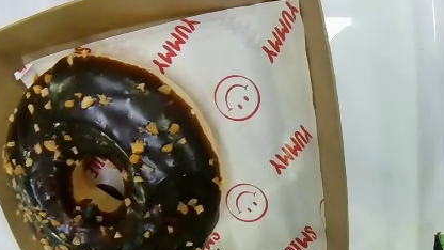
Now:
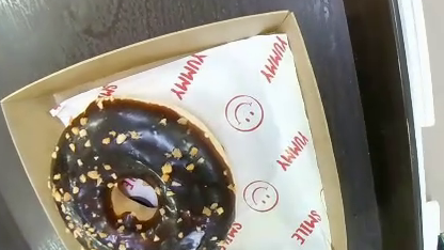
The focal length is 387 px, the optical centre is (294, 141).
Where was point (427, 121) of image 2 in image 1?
out of view
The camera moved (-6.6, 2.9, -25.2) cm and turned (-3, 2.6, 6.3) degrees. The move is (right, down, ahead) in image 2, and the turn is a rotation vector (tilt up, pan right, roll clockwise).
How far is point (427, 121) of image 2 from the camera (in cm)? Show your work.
Match in image 1: out of view, so can't triangulate
Estimated depth ≈ 39.1 cm
